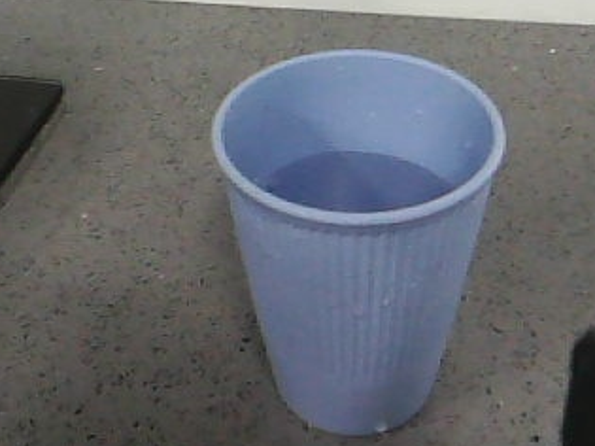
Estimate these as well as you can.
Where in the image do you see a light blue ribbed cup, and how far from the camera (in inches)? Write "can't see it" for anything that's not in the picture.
(357,237), 9.3 inches

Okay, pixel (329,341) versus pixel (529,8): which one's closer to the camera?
Pixel (329,341) is closest.

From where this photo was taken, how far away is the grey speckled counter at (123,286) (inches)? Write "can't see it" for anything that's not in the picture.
The grey speckled counter at (123,286) sits about 14.6 inches away.

